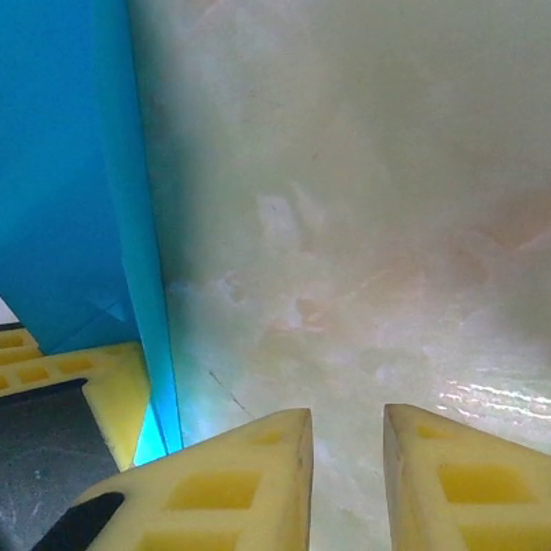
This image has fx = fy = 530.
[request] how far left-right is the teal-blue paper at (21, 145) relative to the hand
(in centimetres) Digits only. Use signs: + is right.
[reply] -10.0
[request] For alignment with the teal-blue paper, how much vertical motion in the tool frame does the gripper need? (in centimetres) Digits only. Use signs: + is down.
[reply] -2.6
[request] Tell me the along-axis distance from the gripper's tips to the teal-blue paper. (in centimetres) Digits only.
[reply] 8.8
